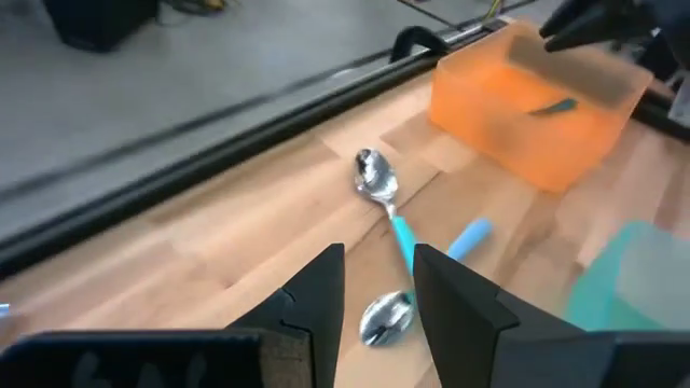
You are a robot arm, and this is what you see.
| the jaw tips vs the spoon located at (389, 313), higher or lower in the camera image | Higher. |
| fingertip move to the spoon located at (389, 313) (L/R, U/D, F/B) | 0.019 m right, 0.104 m down, 0.106 m forward. |
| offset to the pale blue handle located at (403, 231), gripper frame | 0.035 m right, 0.068 m down, 0.163 m forward. |
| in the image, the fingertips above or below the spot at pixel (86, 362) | Above. |
